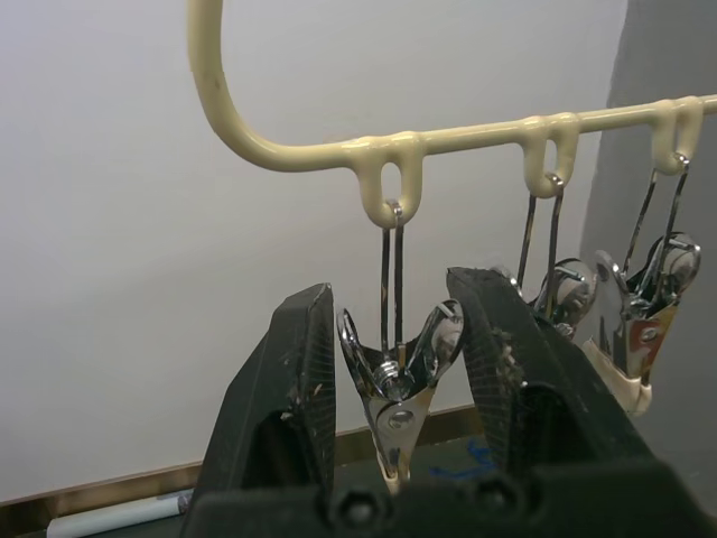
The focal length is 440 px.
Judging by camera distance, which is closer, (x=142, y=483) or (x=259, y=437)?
(x=259, y=437)

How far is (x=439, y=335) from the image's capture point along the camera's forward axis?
0.353 feet

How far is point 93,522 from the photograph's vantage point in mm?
805

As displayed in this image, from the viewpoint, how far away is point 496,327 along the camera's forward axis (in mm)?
75

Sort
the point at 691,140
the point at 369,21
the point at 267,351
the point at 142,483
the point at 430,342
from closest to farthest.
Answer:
the point at 267,351 < the point at 430,342 < the point at 691,140 < the point at 369,21 < the point at 142,483

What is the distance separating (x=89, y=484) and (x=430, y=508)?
1021 millimetres

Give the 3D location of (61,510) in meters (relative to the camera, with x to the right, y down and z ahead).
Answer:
(-0.570, 0.462, 0.828)

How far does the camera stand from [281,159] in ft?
0.29

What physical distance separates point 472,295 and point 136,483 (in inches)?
38.29

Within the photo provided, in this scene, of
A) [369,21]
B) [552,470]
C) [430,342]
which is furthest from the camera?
[369,21]

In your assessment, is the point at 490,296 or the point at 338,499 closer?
the point at 338,499

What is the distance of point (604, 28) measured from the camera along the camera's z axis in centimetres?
68.2

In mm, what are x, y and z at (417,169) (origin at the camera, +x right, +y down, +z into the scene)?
(15, -27, 127)

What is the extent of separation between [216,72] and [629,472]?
0.09 metres

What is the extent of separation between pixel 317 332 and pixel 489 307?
0.105ft

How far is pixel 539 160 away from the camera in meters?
0.12

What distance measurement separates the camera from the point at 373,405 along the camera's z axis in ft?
0.37

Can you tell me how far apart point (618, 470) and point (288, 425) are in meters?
0.04

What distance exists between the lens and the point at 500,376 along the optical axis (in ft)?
0.23

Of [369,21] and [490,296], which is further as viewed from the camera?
[369,21]

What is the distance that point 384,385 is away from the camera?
0.366 ft

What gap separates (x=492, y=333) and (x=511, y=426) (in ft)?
0.05

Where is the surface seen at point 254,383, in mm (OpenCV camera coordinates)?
(-17, 19, 71)
